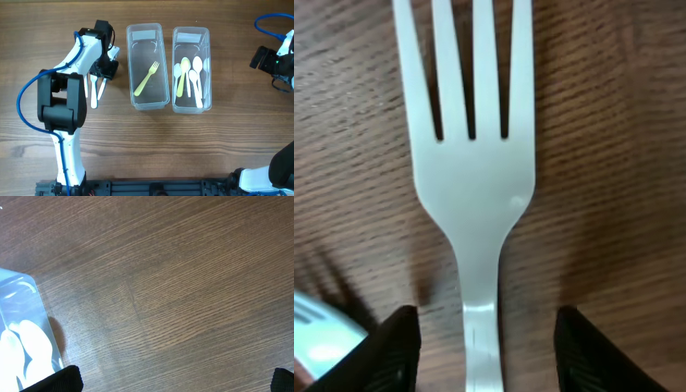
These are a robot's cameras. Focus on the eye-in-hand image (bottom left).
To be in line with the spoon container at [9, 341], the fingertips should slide 9.2 in to the left.
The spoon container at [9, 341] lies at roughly 10.7 in from the camera.
